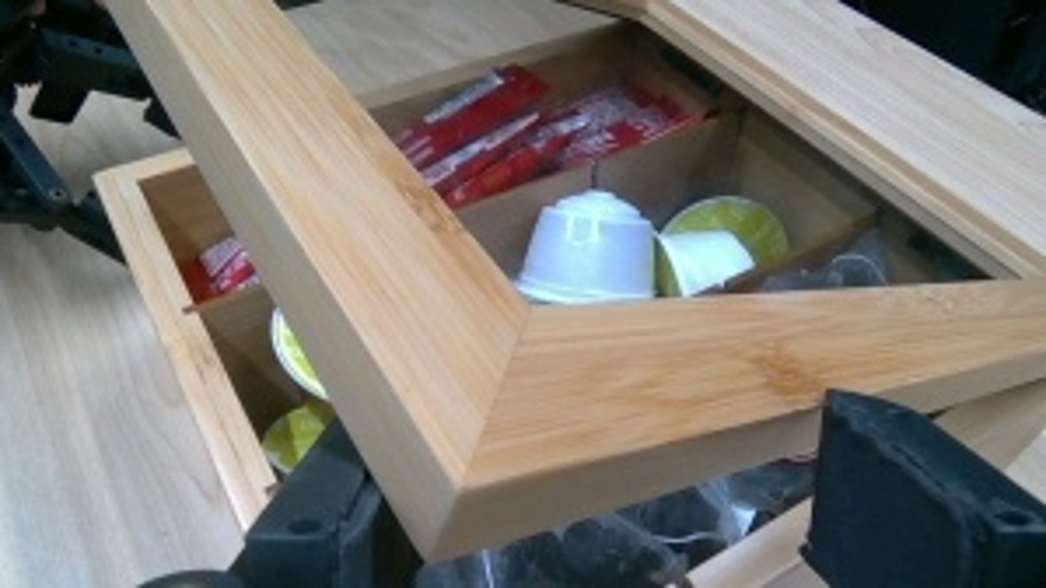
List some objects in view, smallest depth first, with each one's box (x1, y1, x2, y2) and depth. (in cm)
- clear plastic packet: [619, 480, 749, 556], 20.5 cm
- clear plastic packet: [721, 458, 815, 532], 21.1 cm
- clear plastic packet: [759, 231, 889, 290], 23.3 cm
- red packet: [444, 116, 588, 210], 26.9 cm
- red packet: [423, 112, 539, 196], 27.0 cm
- red packet: [395, 66, 549, 172], 28.7 cm
- red packet: [560, 88, 700, 168], 31.1 cm
- red packet: [549, 84, 651, 130], 31.7 cm

